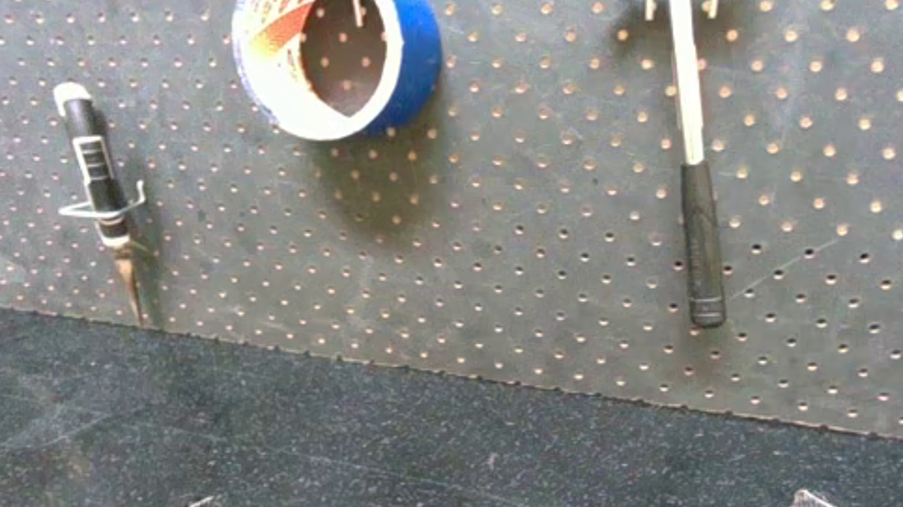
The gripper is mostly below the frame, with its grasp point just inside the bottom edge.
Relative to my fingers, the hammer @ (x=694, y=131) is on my right.
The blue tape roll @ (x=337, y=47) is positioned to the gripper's left.
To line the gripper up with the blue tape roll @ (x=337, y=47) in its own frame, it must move 4 cm up.
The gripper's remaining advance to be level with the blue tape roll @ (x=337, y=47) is 29 cm.
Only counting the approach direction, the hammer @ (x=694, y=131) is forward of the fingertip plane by 24 cm.
